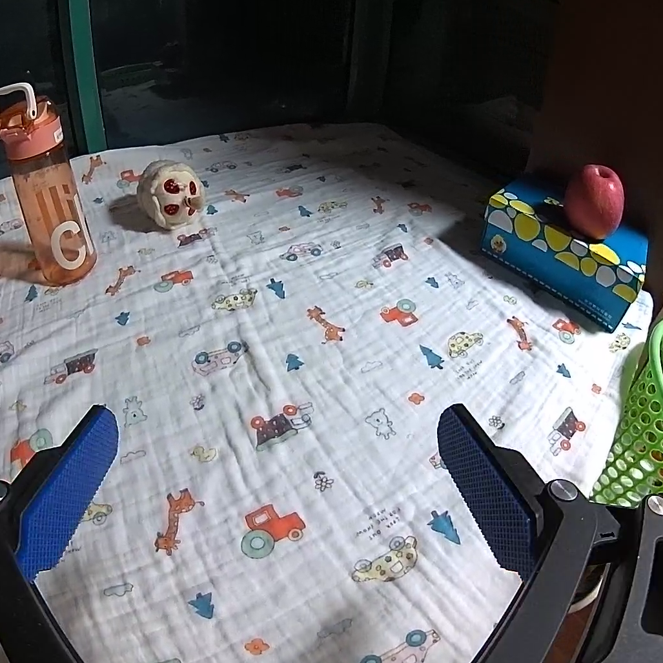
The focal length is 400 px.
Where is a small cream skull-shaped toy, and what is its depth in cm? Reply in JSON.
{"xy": [170, 194], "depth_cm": 46.6}
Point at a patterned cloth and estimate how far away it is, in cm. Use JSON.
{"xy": [277, 532], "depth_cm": 23.3}
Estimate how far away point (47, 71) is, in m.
0.463
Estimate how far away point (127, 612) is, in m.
0.181
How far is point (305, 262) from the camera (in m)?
0.457
